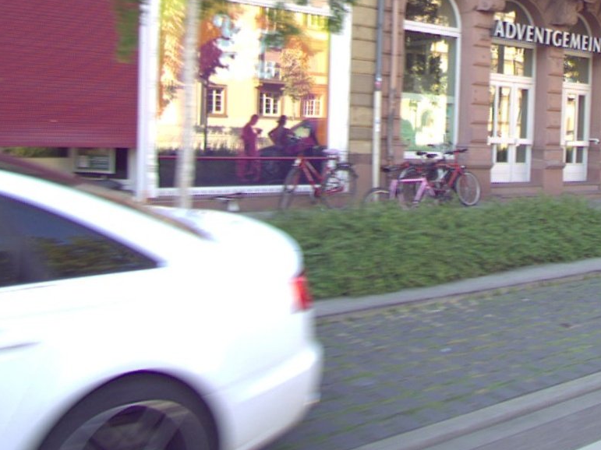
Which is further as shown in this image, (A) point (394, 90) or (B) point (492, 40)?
(B) point (492, 40)

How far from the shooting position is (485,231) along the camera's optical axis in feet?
26.6

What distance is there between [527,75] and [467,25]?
7.18 feet

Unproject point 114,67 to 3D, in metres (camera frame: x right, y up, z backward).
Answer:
(-2.57, 2.13, -10.99)

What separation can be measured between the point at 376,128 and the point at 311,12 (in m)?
2.20

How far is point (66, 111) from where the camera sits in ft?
35.1

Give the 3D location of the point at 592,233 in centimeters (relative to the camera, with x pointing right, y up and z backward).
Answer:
(346, -12, -889)

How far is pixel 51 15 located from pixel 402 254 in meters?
6.06

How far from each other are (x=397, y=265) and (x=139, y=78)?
568 centimetres

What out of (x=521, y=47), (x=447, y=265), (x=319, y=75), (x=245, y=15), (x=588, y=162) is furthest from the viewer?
(x=588, y=162)

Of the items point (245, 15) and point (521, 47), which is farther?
point (521, 47)

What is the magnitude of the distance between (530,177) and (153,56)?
8.86m

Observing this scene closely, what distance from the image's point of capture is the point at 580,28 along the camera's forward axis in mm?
17357

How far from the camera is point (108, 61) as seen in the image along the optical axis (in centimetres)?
1094

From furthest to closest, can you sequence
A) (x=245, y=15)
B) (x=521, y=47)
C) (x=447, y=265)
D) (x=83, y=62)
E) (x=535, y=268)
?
(x=521, y=47) → (x=245, y=15) → (x=83, y=62) → (x=535, y=268) → (x=447, y=265)

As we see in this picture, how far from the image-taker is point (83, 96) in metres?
10.8

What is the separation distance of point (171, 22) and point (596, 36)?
979 cm

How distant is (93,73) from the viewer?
10852 millimetres

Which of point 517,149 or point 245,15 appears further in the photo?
point 517,149

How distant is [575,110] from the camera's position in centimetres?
1728

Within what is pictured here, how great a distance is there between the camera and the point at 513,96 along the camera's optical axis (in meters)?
15.8

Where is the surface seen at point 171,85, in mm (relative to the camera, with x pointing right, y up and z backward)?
(-1886, 1997, -11572)

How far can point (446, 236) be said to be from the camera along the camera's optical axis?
25.4 feet
